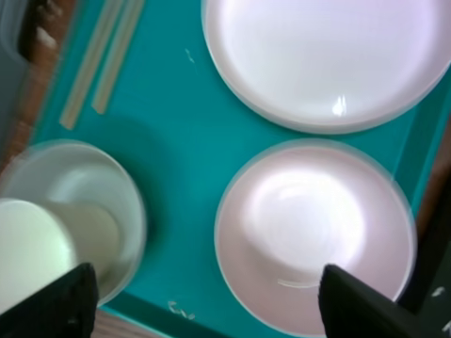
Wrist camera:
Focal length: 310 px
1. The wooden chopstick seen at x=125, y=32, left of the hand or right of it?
left
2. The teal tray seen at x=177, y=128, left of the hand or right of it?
left
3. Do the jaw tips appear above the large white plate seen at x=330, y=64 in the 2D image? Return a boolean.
false
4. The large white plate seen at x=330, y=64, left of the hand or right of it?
right
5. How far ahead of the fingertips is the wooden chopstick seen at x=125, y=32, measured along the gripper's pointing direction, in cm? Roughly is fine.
~22 cm
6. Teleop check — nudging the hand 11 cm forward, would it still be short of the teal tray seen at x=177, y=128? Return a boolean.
true
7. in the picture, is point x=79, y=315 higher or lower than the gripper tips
lower
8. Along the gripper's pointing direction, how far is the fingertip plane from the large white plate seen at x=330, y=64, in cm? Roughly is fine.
~18 cm
